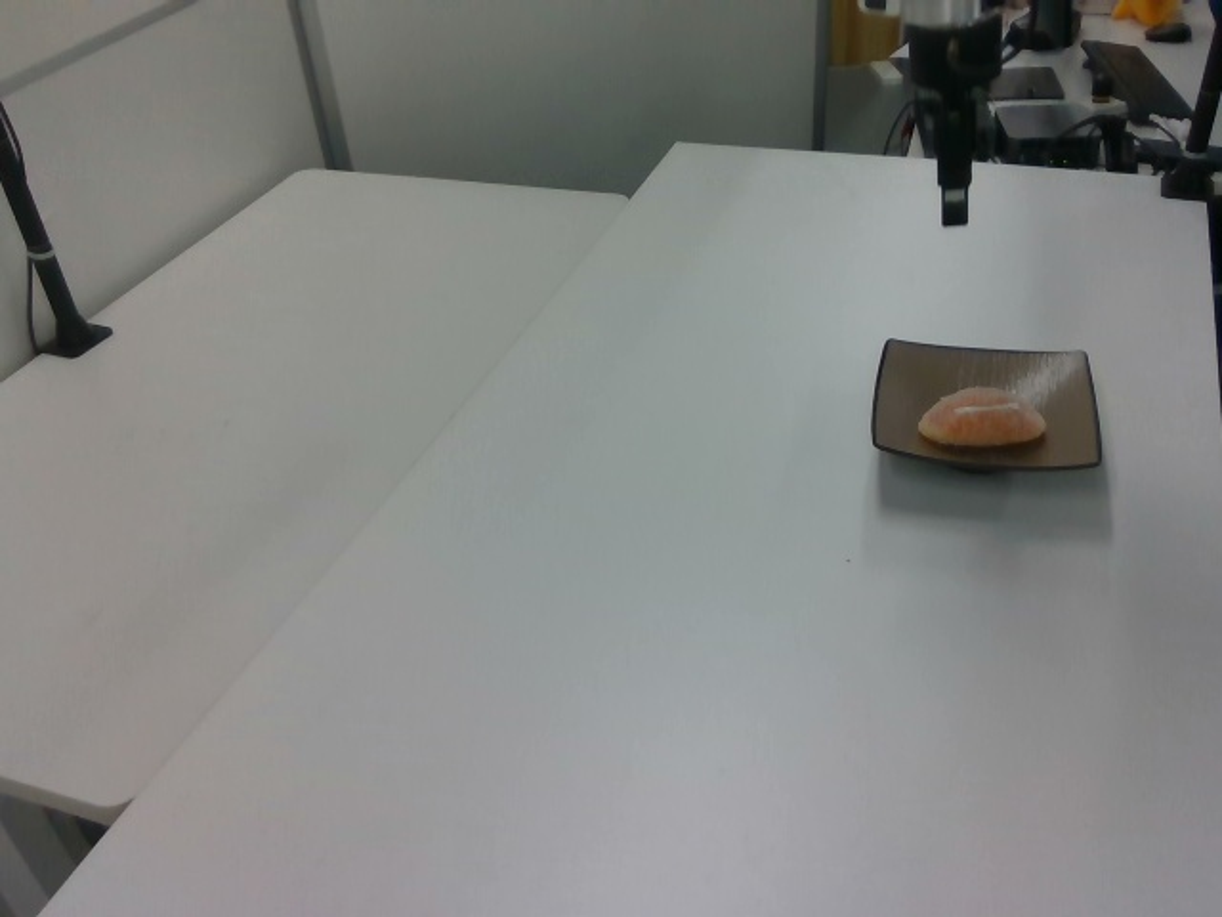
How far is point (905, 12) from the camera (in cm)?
95.7
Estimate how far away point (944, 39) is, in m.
0.948
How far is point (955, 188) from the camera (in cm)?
97.8
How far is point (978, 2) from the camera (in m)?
0.924
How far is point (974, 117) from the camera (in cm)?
99.0
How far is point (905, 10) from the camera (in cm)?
95.6
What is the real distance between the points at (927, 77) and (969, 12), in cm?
6.2
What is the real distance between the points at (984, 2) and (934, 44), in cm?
4.8
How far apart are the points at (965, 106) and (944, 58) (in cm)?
4.4
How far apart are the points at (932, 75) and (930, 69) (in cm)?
0.5
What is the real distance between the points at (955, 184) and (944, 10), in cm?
13.7
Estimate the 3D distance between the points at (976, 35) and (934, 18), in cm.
3.8
